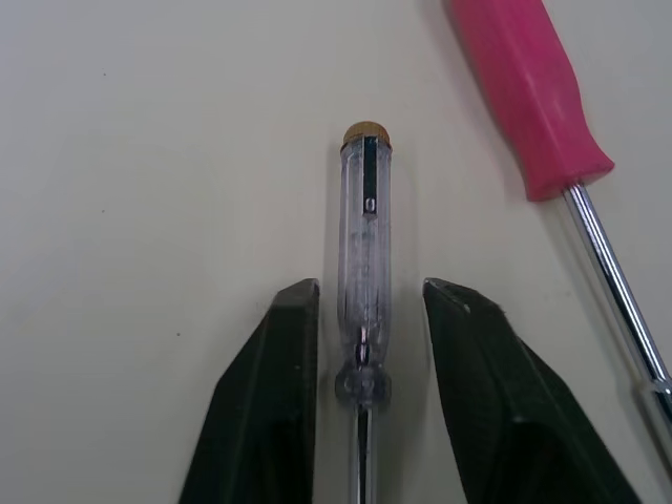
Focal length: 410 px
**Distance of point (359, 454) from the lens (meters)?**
Around 0.088 m

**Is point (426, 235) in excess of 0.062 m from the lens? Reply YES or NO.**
YES

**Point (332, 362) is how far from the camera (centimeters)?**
Around 10.0 cm

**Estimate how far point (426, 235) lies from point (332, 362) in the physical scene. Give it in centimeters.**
Around 4.5 cm

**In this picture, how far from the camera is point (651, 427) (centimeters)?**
Around 10.2 cm

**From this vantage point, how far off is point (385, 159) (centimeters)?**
Around 10.4 cm

